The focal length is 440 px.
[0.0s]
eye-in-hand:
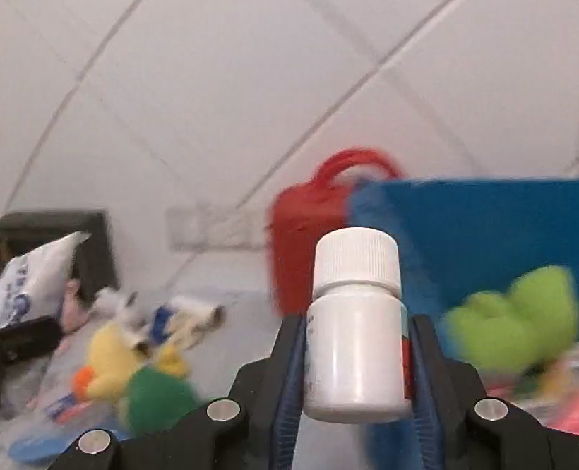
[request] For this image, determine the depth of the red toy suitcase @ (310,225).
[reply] 0.657 metres
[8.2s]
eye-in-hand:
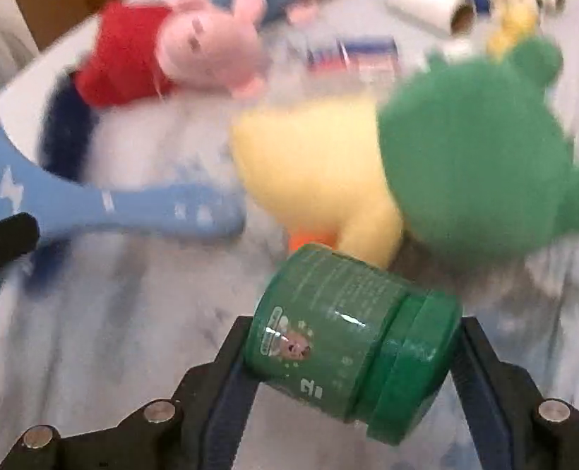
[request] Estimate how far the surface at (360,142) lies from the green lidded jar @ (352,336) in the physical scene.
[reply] 0.129 metres
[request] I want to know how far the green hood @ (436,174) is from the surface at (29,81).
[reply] 0.619 metres
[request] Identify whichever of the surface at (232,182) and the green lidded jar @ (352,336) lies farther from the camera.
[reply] the surface at (232,182)
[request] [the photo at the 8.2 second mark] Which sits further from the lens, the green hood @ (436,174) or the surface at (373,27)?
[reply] the surface at (373,27)
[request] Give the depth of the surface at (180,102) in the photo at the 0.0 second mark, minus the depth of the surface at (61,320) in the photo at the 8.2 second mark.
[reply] 0.477 metres
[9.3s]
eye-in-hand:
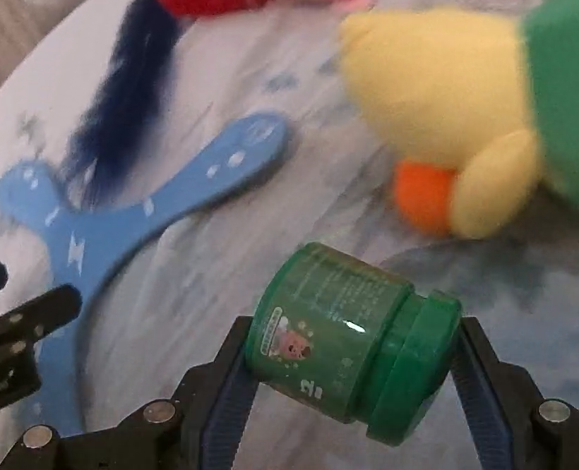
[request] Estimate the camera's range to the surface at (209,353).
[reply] 0.212 metres
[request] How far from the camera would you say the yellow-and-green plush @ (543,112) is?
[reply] 0.138 metres
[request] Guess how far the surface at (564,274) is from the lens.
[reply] 0.172 metres
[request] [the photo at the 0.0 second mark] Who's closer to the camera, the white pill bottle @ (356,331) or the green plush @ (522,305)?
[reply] the white pill bottle
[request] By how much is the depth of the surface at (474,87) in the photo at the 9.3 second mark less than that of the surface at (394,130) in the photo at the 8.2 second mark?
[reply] 0.056 metres
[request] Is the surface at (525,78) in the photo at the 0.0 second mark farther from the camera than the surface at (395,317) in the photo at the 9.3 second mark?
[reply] yes
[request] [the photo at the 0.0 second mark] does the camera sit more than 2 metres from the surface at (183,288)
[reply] no
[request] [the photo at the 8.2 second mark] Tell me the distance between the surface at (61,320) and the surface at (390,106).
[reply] 0.265 metres
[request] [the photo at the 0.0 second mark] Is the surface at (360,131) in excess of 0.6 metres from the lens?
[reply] yes
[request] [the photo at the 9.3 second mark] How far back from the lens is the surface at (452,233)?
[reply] 0.189 metres
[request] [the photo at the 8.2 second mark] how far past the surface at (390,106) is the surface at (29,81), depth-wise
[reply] 0.337 metres
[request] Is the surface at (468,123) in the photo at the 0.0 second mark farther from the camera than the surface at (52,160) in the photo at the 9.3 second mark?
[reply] yes
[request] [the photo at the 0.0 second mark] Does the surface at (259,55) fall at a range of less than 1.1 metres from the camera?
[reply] yes
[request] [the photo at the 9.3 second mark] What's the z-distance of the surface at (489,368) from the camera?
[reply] 0.088 metres
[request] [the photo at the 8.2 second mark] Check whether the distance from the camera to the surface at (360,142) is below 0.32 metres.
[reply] yes
